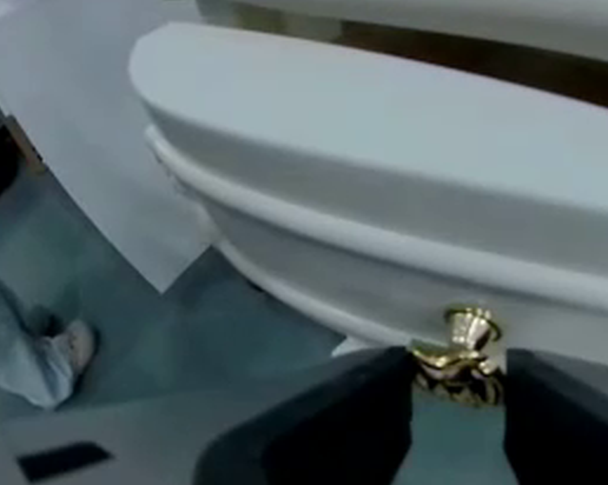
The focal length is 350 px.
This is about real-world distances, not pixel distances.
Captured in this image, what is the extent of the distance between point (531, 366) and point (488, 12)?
9.2cm

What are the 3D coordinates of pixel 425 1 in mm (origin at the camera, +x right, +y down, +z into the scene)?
(28, -65, 79)

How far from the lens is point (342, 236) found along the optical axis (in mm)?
99

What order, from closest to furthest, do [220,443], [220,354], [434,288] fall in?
1. [220,443]
2. [434,288]
3. [220,354]

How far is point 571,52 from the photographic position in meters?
0.065

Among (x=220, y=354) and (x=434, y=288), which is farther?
(x=220, y=354)

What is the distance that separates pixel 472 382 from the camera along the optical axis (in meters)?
0.095

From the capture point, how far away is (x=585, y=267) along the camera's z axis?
0.204ft

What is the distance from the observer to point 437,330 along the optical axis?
109 millimetres

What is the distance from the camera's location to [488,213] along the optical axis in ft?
0.223

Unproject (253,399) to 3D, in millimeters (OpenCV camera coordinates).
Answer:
(-12, 32, 78)

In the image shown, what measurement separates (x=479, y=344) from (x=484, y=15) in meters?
0.095

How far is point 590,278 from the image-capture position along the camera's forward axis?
63 millimetres

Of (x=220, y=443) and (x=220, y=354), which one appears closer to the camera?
(x=220, y=443)

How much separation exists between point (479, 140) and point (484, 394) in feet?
0.246

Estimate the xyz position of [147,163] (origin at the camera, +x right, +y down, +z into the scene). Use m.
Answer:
(-0.373, -0.170, 0.874)

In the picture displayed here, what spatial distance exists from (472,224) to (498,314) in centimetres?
3.4

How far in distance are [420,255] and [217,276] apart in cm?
96.5

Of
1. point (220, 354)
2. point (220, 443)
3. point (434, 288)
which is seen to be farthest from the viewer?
point (220, 354)

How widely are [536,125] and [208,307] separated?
0.984 metres

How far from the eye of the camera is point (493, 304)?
0.290 feet

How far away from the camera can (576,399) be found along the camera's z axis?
5.6cm

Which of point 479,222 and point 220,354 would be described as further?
point 220,354
